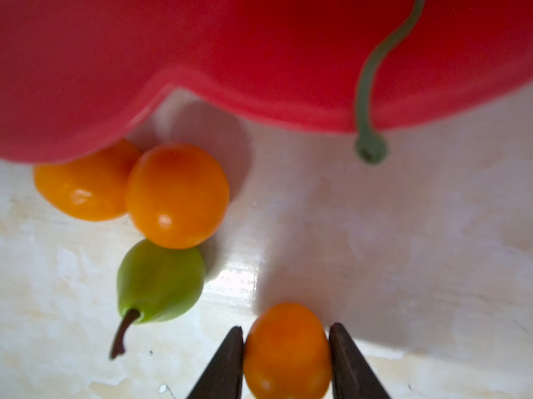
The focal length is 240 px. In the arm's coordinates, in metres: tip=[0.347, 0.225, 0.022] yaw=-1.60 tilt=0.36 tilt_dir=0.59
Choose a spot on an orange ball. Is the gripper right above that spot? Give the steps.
Orange ball: pixel (286, 362)
Where the gripper would land: (283, 337)
Error right in the picture ~ 0.005 m
Error up in the picture ~ 0.004 m
Picture right, in the arm's axes = (cos(yaw), sin(yaw)) = (cos(-1.60), sin(-1.60)) = (-0.029, -1.000)
Picture up, in the arm's axes = (-sin(yaw), cos(yaw)) = (1.000, -0.029)
Move = error right * picture right + error up * picture up = 0.005 * (-0.029, -1.000) + 0.004 * (1.000, -0.029) = (0.004, -0.005) m
Goal = tip + move = (0.347, 0.225) + (0.004, -0.005) = (0.351, 0.220) m
Distance to move = sqrt(0.004**2 + (-0.005)**2) = 0.006 m
Lined up (within 0.02 m)? 0.006 < 0.02, so yes
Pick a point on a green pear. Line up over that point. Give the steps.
Green pear: pixel (159, 283)
Where the gripper would land: (283, 337)
Error right in the picture ~ -0.039 m
Error up in the picture ~ 0.026 m
Picture right, in the arm's axes = (cos(yaw), sin(yaw)) = (cos(-1.60), sin(-1.60)) = (-0.029, -1.000)
Picture up, in the arm's axes = (-sin(yaw), cos(yaw)) = (1.000, -0.029)
Move = error right * picture right + error up * picture up = -0.039 * (-0.029, -1.000) + 0.026 * (1.000, -0.029) = (0.027, 0.038) m
Goal = tip + move = (0.347, 0.225) + (0.027, 0.038) = (0.374, 0.263) m
Distance to move = sqrt(0.027**2 + 0.038**2) = 0.047 m
Lined up to begin with (within 0.02 m)? 0.047 >= 0.02, so no
